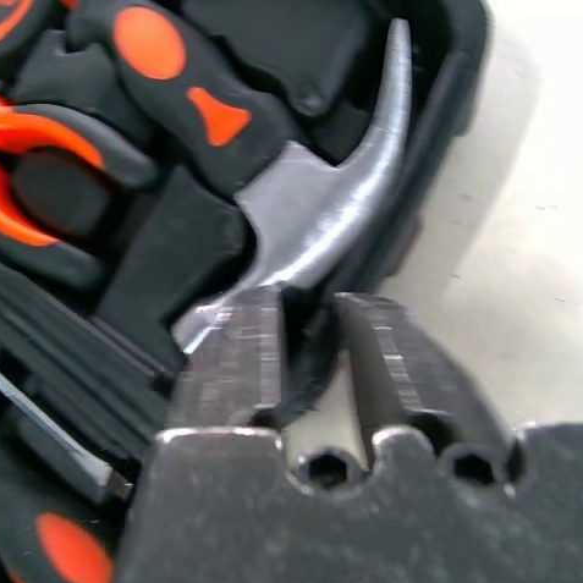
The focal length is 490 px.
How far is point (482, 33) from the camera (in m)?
0.110
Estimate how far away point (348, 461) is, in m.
0.059
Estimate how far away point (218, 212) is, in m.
0.136
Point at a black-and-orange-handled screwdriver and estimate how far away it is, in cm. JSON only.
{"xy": [234, 127], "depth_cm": 13.3}
